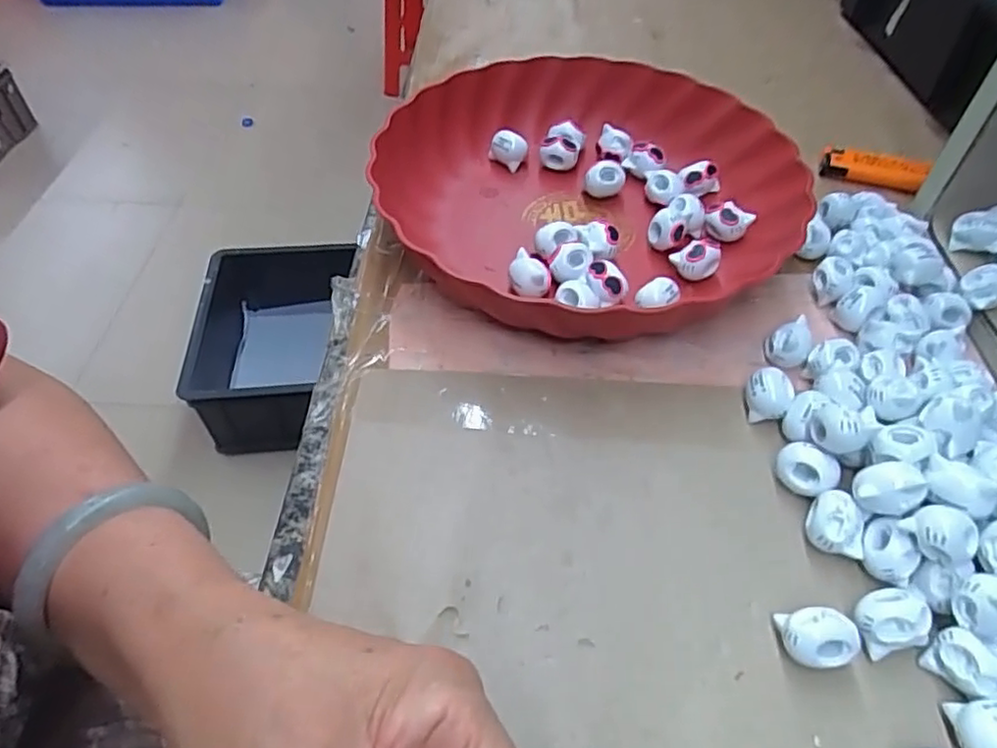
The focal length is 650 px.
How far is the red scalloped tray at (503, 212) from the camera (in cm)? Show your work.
Edges: (373, 204), (817, 204)
Physical size ~ 26.7 cm
Apparent size = 817 - 373 = 444 px
Distance from the camera = focal length * physical size / apparent size = 650 * 26.7 / 444 = 39.1 cm
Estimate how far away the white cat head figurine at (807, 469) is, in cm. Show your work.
Edges: (774, 469), (841, 469)
Physical size ~ 2.9 cm
Apparent size = 841 - 774 = 67 px
Distance from the camera = focal length * physical size / apparent size = 650 * 2.9 / 67 = 28.1 cm
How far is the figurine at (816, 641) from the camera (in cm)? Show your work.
Edges: (779, 637), (860, 638)
Physical size ~ 3.0 cm
Apparent size = sqrt((860 - 779)**2 + (638 - 637)**2) = 81 px
Distance from the camera = focal length * physical size / apparent size = 650 * 3.0 / 81 = 24.1 cm
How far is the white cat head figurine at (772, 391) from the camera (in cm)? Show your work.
Edges: (769, 366), (769, 420)
Physical size ~ 2.7 cm
Apparent size = 420 - 366 = 54 px
Distance from the camera = focal length * physical size / apparent size = 650 * 2.7 / 54 = 32.5 cm
